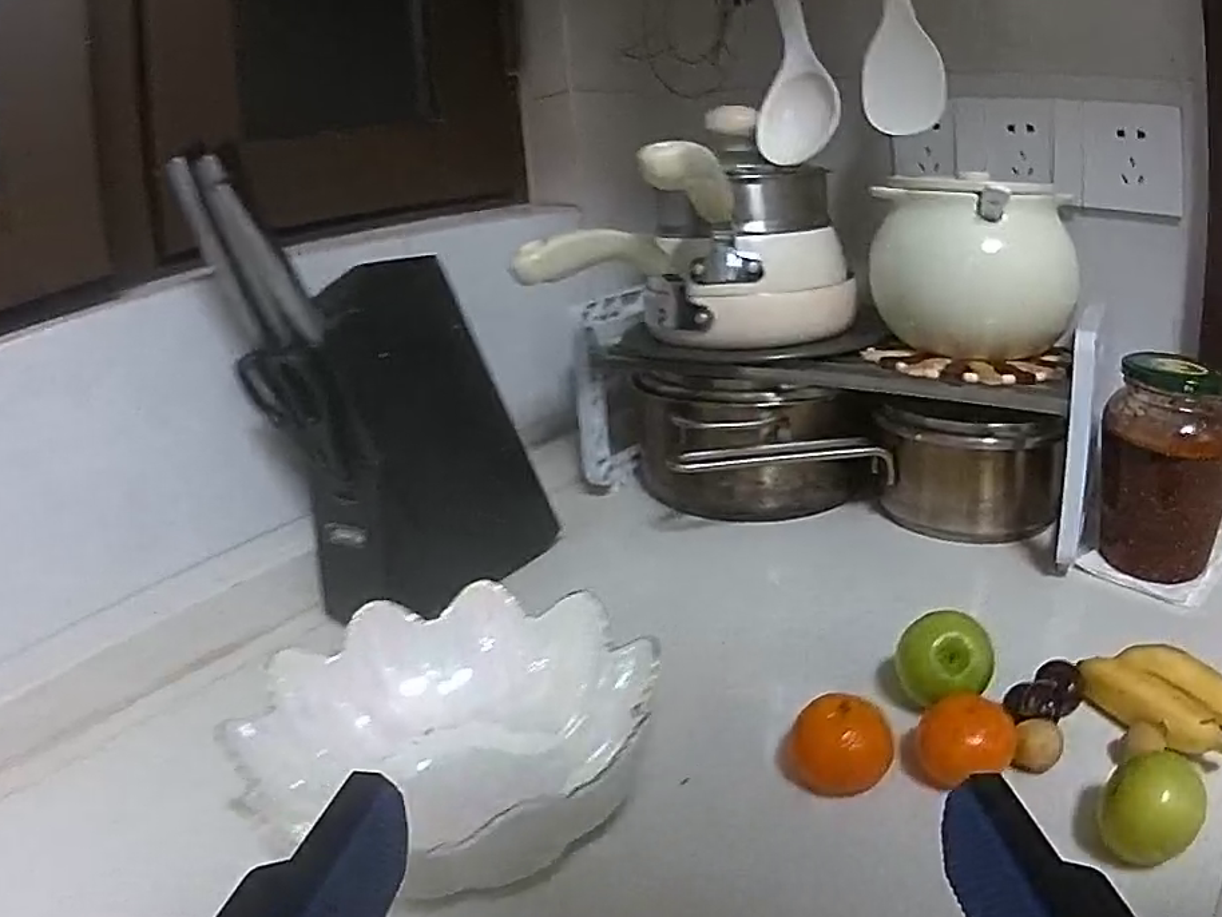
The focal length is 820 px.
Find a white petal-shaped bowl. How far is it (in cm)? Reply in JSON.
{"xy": [508, 721], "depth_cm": 40.3}
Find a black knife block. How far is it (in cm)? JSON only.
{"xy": [433, 497], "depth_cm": 50.4}
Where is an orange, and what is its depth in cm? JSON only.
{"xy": [842, 751], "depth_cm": 34.2}
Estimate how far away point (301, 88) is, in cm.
51.1
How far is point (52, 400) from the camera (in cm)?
38.4
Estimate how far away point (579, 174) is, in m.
0.670
